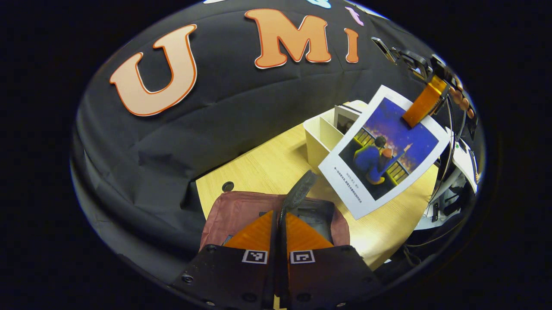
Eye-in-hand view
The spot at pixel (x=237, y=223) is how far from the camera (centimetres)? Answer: It's 30.6 centimetres away.
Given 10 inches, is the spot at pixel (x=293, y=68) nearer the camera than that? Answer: no
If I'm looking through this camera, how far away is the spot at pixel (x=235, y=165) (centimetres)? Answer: Estimated at 60.1 centimetres.
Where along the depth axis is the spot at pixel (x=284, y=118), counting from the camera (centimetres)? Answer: Estimated at 58.9 centimetres.
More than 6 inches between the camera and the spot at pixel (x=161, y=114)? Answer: yes
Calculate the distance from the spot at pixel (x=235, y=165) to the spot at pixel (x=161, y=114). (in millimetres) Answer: About 398 millimetres.
